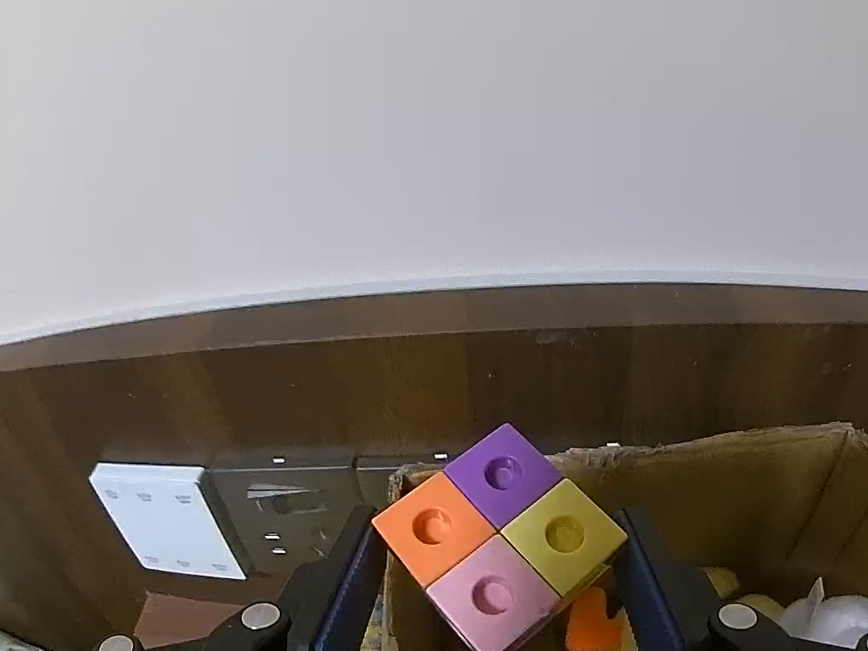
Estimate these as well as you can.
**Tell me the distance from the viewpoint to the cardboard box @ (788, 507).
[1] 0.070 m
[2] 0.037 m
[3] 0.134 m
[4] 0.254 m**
[4] 0.254 m

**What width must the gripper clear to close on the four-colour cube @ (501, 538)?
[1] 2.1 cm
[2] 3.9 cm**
[2] 3.9 cm

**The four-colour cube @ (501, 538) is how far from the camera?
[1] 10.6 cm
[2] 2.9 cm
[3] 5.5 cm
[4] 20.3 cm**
[1] 10.6 cm

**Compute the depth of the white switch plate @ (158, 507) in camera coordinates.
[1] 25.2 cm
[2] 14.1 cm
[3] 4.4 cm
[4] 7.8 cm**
[1] 25.2 cm

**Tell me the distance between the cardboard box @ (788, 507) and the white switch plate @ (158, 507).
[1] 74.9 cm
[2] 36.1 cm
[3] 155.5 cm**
[2] 36.1 cm

